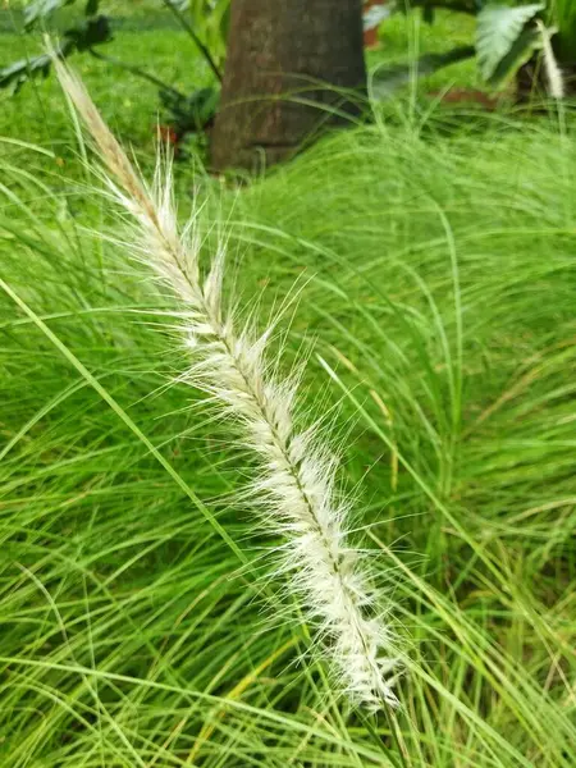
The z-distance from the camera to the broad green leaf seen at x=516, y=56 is 410.8 centimeters.
